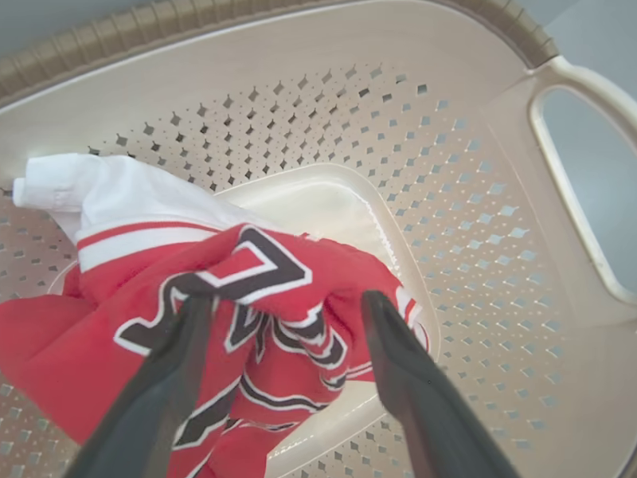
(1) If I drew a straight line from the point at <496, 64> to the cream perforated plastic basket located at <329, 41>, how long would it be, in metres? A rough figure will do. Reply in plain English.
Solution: They're about 0.06 metres apart.
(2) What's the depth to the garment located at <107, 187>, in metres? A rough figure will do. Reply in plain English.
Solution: It's about 0.13 metres away.
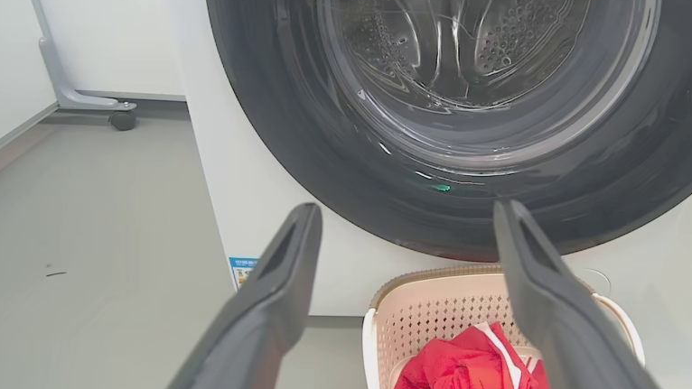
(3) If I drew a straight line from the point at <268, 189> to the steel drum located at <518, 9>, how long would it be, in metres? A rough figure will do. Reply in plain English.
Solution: They're about 0.32 metres apart.
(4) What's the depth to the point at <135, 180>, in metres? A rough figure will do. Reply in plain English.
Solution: It's about 0.94 metres away.
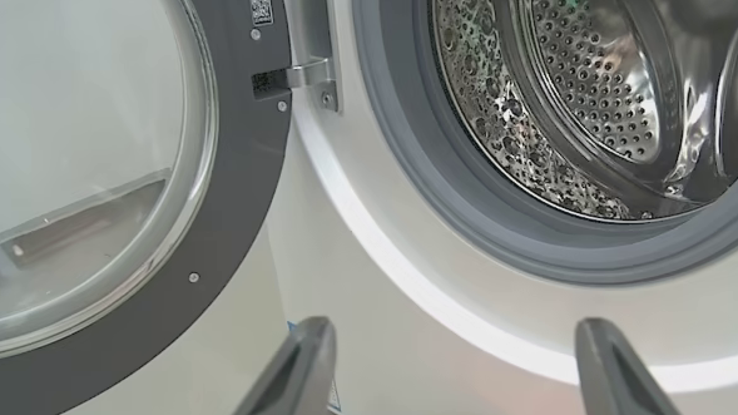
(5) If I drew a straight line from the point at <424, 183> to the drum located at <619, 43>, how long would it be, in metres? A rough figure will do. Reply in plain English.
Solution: They're about 0.34 metres apart.
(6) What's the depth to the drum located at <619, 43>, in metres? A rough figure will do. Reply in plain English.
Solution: It's about 0.65 metres away.
